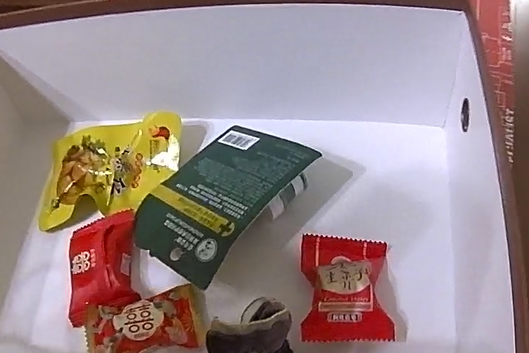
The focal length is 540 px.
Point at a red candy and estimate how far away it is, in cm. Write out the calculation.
Location: (99, 267)
Edge pixels: (69, 271), (131, 267)
Apparent size = sqrt((131 - 69)^2 + (271 - 267)^2) = 62 px
True size ≈ 3.8 cm
Distance from the camera = focal length * true size / apparent size = 540 * 3.8 / 62 = 33.1 cm
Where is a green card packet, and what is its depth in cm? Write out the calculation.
Location: (230, 195)
Edge pixels: (160, 259), (278, 137)
Apparent size = sqrt((278 - 160)^2 + (259 - 137)^2) = 170 px
True size ≈ 10.6 cm
Distance from the camera = focal length * true size / apparent size = 540 * 10.6 / 170 = 33.7 cm
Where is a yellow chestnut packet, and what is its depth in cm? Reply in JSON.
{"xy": [106, 169], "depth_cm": 34.6}
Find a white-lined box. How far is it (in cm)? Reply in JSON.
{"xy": [19, 93], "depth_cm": 37.8}
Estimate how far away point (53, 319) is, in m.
0.321
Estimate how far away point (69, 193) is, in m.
0.351
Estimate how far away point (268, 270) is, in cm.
31.4
